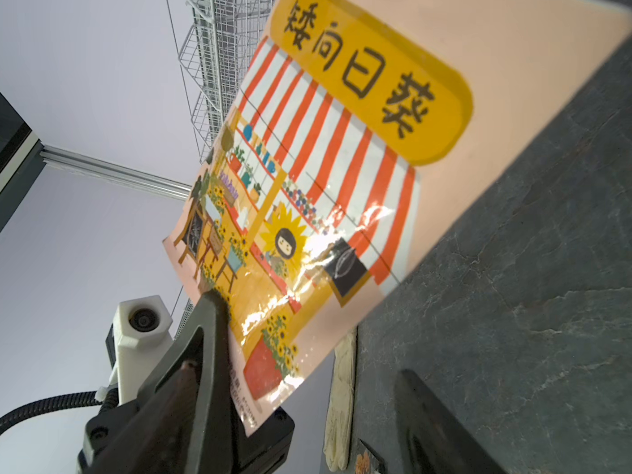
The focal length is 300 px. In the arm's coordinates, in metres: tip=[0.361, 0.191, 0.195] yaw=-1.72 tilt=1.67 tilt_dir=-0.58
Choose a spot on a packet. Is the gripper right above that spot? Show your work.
Packet: pixel (348, 165)
Where the gripper would land: (295, 389)
Offset right in the picture ~ 0.067 m
Offset up in the picture ~ -0.005 m, after correcting for the viewing angle (in raw pixels, the point is above the landing spot)
Picture right, in the arm's axes = (cos(yaw), sin(yaw)) = (cos(-1.72), sin(-1.72)) = (-0.149, -0.989)
Picture up, in the arm's axes = (-sin(yaw), cos(yaw)) = (0.989, -0.149)
Move = offset right * picture right + offset up * picture up = 0.067 * (-0.149, -0.989) + (-0.005) * (0.989, -0.149) = (-0.015, -0.066) m
Goal = tip + move = (0.361, 0.191) + (-0.015, -0.066) = (0.346, 0.125) m
Length of the move = sqrt((-0.015)**2 + (-0.066)**2) = 0.068 m
Lined up (within 0.02 m)? 0.068 >= 0.02, so no
